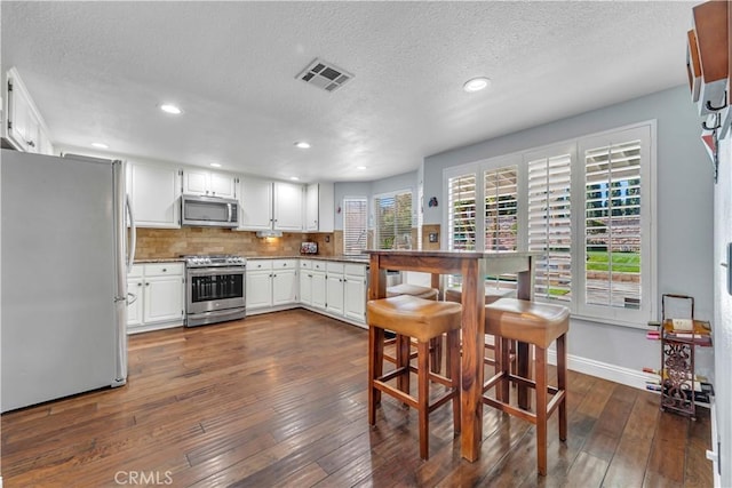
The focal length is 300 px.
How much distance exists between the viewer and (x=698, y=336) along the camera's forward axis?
192 cm

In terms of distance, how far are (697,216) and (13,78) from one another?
4.77m

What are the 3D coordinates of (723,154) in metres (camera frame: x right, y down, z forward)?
(1.49, -0.37, 1.25)

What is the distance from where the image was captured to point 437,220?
149 inches

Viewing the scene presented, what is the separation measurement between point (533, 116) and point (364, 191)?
3.26 m

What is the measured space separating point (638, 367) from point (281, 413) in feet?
9.01

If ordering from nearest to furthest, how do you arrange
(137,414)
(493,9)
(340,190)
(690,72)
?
(690,72), (493,9), (137,414), (340,190)

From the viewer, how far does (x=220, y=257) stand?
4.54 meters

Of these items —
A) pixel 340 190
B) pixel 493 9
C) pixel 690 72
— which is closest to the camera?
pixel 690 72

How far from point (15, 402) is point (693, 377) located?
4519mm

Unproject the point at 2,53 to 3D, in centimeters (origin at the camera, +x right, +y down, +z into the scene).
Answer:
(-216, -114, 179)

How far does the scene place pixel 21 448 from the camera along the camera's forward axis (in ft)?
5.47

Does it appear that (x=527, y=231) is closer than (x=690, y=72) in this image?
No

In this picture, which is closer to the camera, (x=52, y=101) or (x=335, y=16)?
(x=335, y=16)

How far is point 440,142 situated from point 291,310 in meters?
3.58

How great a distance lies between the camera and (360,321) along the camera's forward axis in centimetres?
405

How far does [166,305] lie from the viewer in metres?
3.99

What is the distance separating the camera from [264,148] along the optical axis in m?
3.60

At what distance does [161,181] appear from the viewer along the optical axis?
4.16 meters

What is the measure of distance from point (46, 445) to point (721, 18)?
3.28 m

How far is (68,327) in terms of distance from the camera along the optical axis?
2.20 meters

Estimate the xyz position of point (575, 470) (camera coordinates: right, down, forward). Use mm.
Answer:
(1056, 1140, 1508)

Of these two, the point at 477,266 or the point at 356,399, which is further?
the point at 356,399
